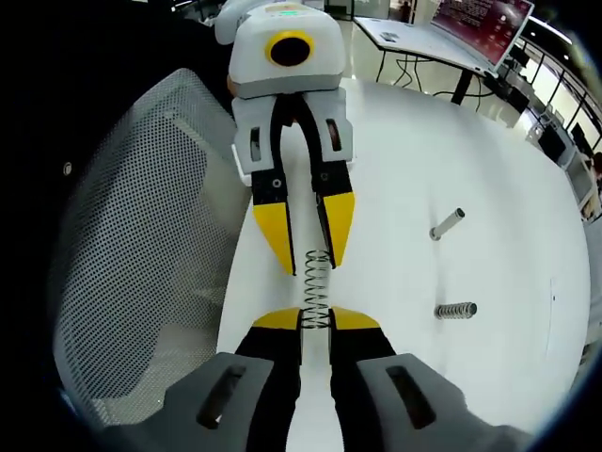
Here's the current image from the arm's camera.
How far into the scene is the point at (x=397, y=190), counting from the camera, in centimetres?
approximately 23.6 cm

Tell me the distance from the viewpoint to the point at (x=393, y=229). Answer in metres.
approximately 0.214 m

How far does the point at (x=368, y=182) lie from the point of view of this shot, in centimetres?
approximately 24.3 cm

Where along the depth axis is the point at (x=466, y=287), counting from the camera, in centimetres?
approximately 17.5 cm

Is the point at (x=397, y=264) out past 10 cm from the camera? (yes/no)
yes

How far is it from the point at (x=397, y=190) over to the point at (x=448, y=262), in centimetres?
approximately 11.1 cm

